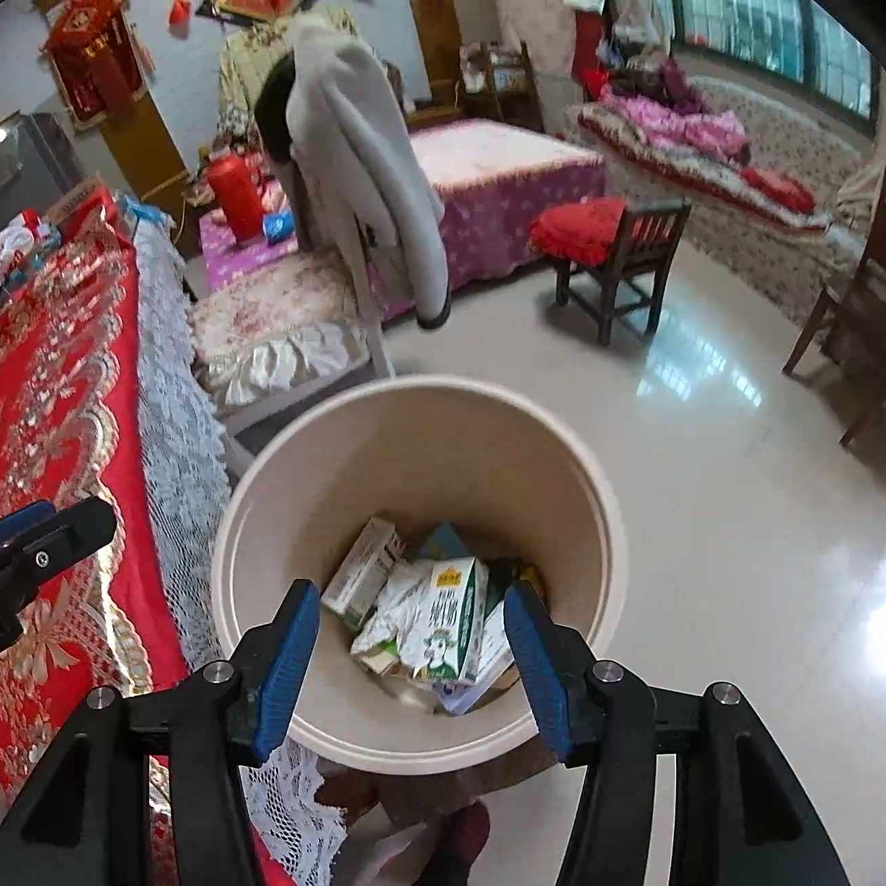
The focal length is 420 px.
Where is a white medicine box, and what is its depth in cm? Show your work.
Position in the image: (364, 570)
Edges: (338, 615), (394, 527)
Apparent size = √((394 - 338)² + (615 - 527)²) = 104 px
Real size ≈ 10.6 cm
Depth = focal length · real size / apparent size = 420 · 10.6 / 104 = 42.8 cm
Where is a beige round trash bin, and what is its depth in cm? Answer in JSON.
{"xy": [279, 491], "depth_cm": 32.2}
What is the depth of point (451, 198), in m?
1.10
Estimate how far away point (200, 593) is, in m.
0.30
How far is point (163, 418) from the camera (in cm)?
40.1
